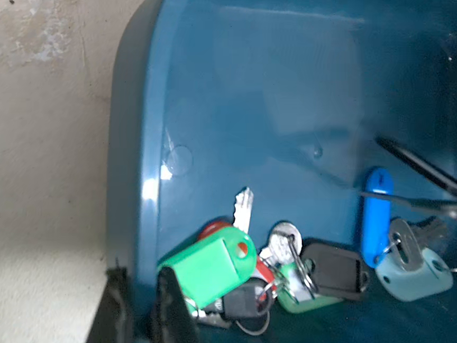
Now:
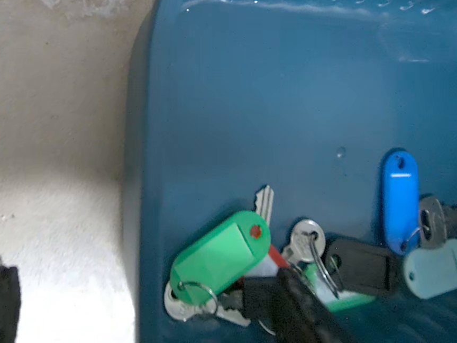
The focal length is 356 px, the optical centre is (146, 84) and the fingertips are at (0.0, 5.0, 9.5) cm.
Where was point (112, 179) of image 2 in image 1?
[66, 201]
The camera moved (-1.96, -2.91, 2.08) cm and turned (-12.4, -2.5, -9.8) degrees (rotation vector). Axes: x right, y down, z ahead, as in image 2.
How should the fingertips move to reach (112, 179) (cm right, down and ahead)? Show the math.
Match in image 1: (66, 201)
Lens distortion: small
With the camera's turn undone = (66, 201) rotated by (12.4, 2.5, 9.8) degrees = (74, 107)
Disparity in y = 107 − 179 = -72 px
Pixels from centre = 107 − 84 = 23 px
Depth = (focal length × move down − pixels from centre × move ahead) / disparity = (356 × (-2.91) − 23 × 2.08) / (-72) = (-1035.96 − 47.84) / (-72) = -1083.8 / (-72) = 15.1 cm
Right of the camera ≈ -1.4 cm
Down from the camera ≈ 3.8 cm
Offset = (right, down, depth) − fingertips = (-1.4, 3.8, 15.1) − (0.0, 5.0, 9.5) = (-1.4, -1.2, 5.6) cm
Between the fingers? no
